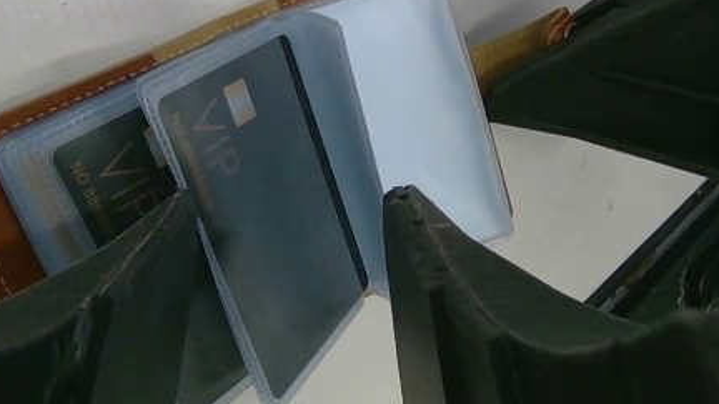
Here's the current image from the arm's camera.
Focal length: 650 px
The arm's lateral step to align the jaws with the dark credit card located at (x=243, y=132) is 0.014 meters left.
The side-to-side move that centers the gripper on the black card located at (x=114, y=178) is 0.043 meters left.
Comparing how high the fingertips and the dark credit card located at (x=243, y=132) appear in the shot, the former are lower.
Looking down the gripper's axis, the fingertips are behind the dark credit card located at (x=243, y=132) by 0.019 meters.
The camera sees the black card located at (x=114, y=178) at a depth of 0.150 meters.
